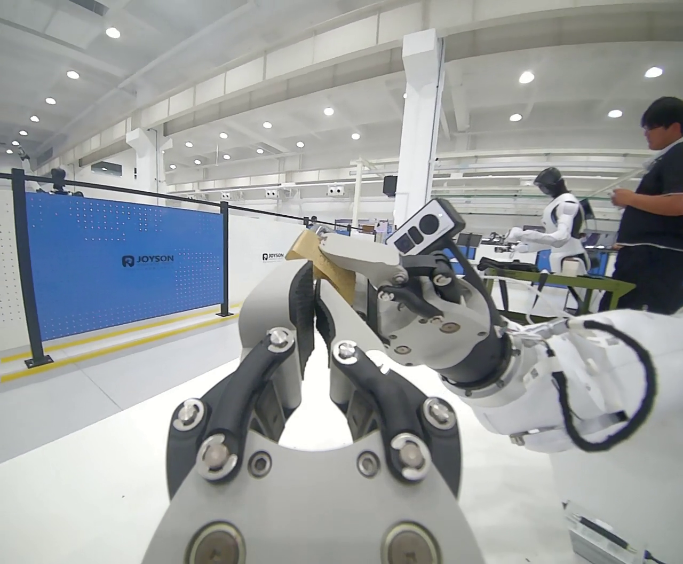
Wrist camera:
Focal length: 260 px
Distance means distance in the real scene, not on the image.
How far does the spot at pixel (x=71, y=480) sit from the spot at pixel (x=274, y=243)?
299 centimeters.

What depth would a depth sensor at the camera report for the spot at pixel (x=71, y=480)?
26 centimeters.

Work out how far the spot at pixel (x=232, y=332) is from the camera's viewpoint.
222 centimeters.

How far is the spot at pixel (x=190, y=222) from me, looking through this camera?
220 centimeters.

Which is at a greater distance from the camera, the spot at pixel (x=86, y=273) or the spot at pixel (x=274, y=243)?
The spot at pixel (x=274, y=243).

